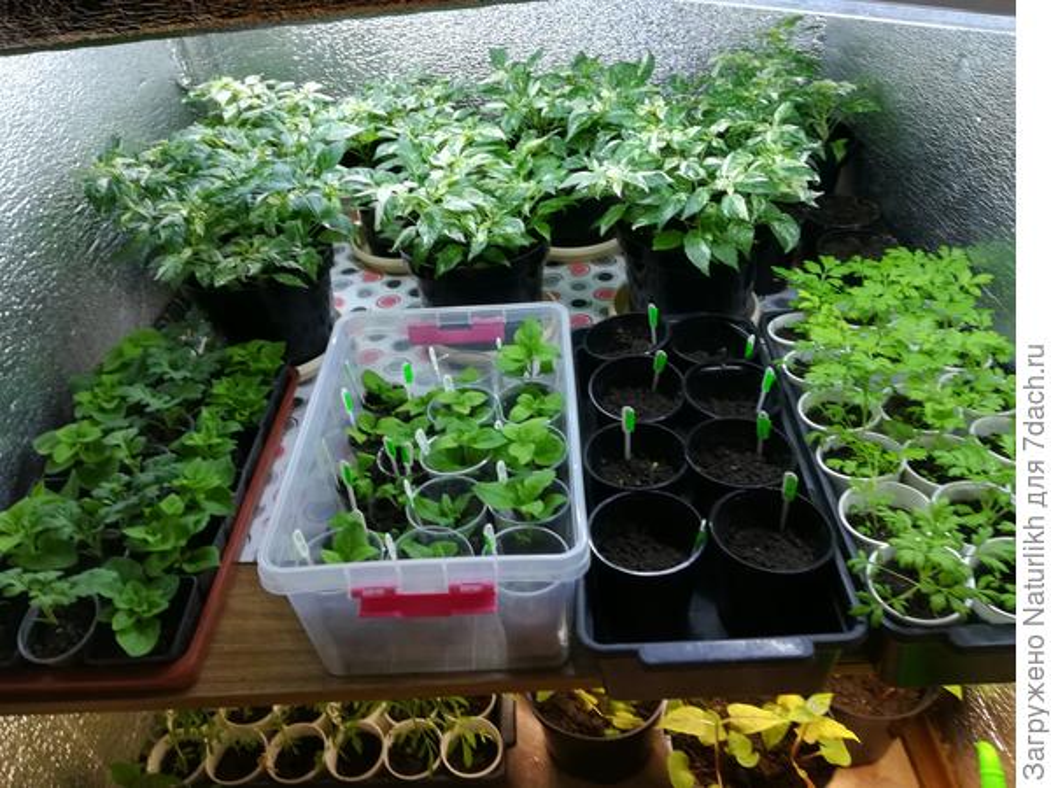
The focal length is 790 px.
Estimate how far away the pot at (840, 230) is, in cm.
112.2
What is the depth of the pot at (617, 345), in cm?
95.8
